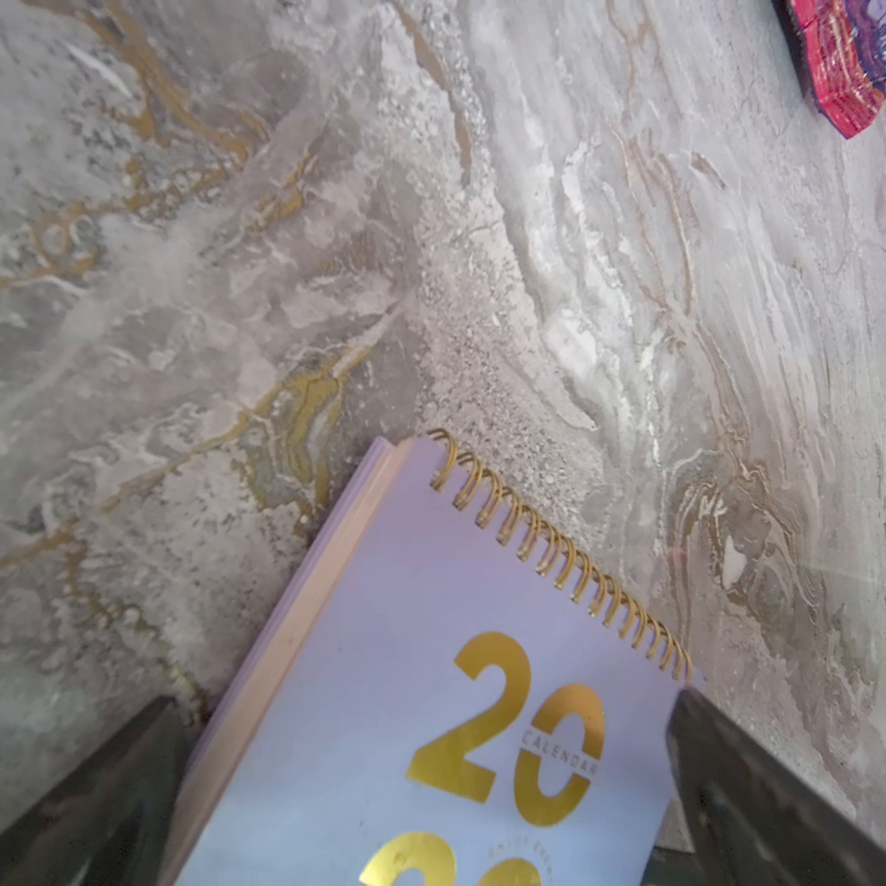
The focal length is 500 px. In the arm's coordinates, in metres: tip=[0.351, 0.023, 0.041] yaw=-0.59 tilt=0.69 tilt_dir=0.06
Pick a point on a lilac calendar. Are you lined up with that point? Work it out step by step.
Lilac calendar: pixel (377, 766)
Where the gripper would land if lowered vertically: (394, 682)
Gap right in the image ≈ -0.004 m
Gap up in the image ≈ -0.016 m
Image right, in the arm's axes = (cos(yaw), sin(yaw)) = (cos(-0.59), sin(-0.59)) = (0.831, -0.556)
Image up, in the arm's axes = (-sin(yaw), cos(yaw)) = (0.556, 0.831)
Move = gap right * image right + gap up * image up = -0.004 * (0.831, -0.556) + (-0.016) * (0.556, 0.831) = (-0.012, -0.011) m
New position = tip + move = (0.351, 0.023) + (-0.012, -0.011) = (0.339, 0.012) m
Length of the move = sqrt((-0.012)^2 + (-0.011)^2) = 0.016 m
Lined up (within 0.02 m)? 0.016 < 0.02, so yes
